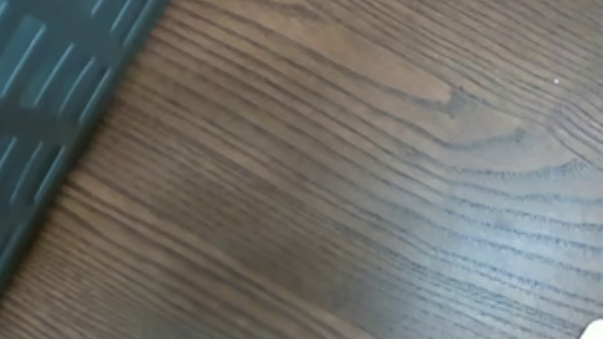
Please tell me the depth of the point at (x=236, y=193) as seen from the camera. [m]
0.284

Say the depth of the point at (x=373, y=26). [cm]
28.7

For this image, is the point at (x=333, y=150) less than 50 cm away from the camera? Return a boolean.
True

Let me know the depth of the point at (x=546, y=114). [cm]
27.8

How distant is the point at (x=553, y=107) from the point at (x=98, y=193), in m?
0.223

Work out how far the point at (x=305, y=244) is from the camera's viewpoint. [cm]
28.0

